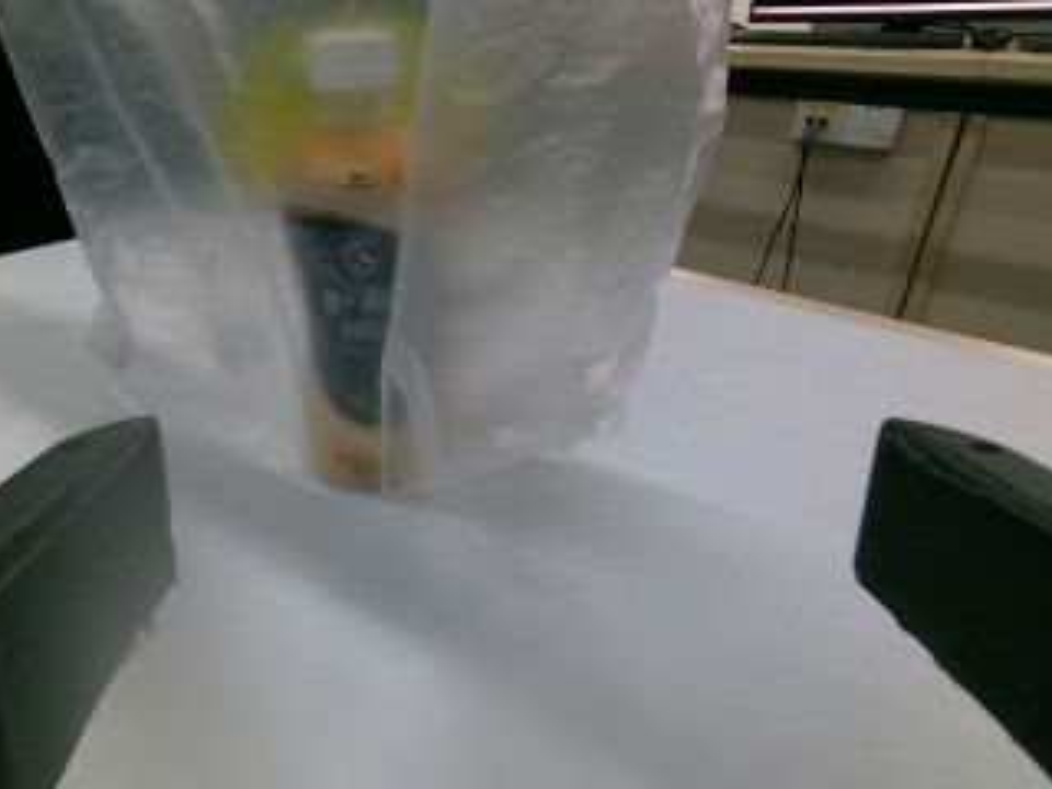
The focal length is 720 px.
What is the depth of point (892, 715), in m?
0.195
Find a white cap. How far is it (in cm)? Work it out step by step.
Pixel: (353, 54)
Edges: (307, 59), (399, 59)
Size in pixels = 399 - 307 = 92 px
Actual size ~ 3.0 cm
Distance from the camera = focal length * actual size / size in pixels = 720 * 3.0 / 92 = 23.5 cm
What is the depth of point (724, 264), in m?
1.550
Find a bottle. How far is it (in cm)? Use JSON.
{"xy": [343, 169], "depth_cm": 23.0}
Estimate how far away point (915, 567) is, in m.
0.080
